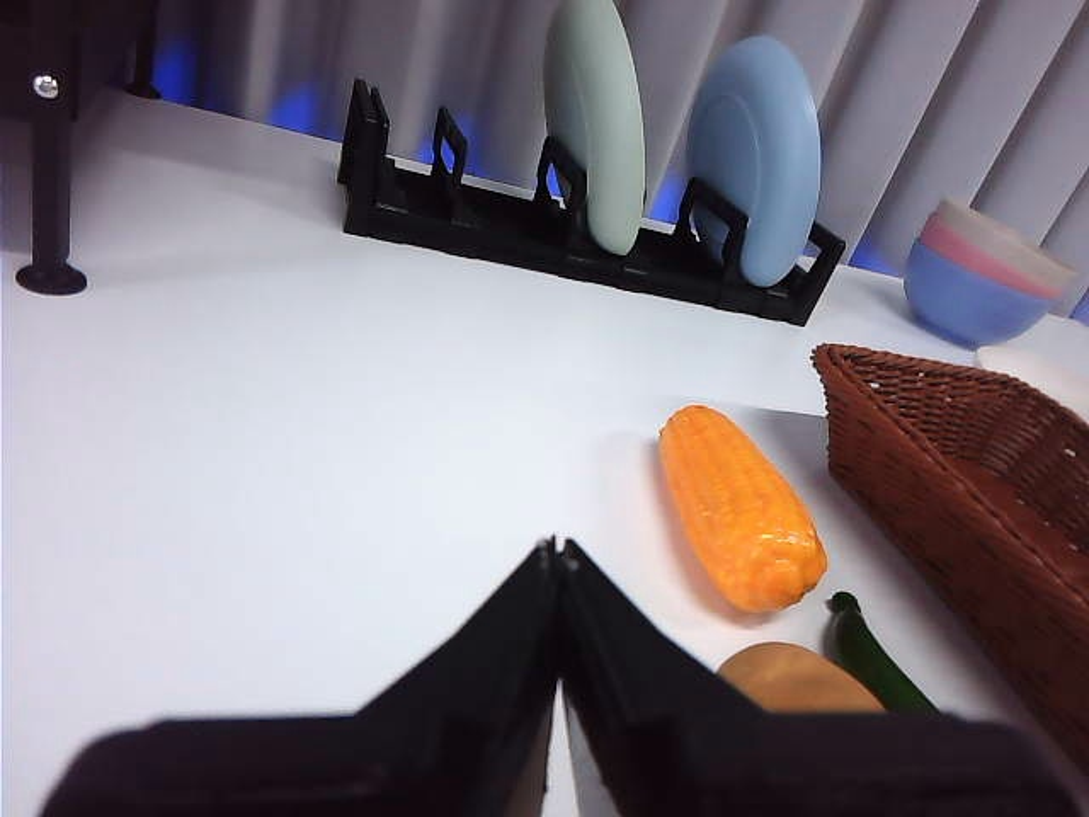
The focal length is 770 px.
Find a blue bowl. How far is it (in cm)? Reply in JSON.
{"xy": [965, 307], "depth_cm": 76.8}
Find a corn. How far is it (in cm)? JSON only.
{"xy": [751, 531], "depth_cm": 29.9}
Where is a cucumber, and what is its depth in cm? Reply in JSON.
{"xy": [853, 645], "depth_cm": 30.9}
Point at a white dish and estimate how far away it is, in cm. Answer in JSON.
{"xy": [591, 89], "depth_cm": 51.4}
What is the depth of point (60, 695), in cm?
20.5
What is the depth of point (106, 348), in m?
0.335
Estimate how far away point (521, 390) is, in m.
0.421
